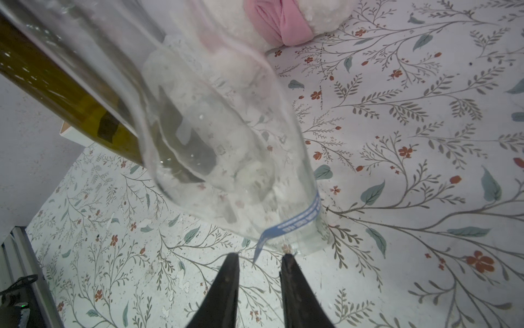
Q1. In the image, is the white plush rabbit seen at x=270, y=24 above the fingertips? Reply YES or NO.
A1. YES

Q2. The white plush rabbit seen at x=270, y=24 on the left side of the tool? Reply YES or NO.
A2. NO

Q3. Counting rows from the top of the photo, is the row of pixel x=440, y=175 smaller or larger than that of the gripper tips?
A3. smaller

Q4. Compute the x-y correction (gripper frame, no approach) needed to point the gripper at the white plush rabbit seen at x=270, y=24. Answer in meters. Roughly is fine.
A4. right 0.01 meters, up 0.14 meters

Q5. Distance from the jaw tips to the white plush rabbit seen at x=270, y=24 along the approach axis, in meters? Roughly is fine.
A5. ~0.31 meters

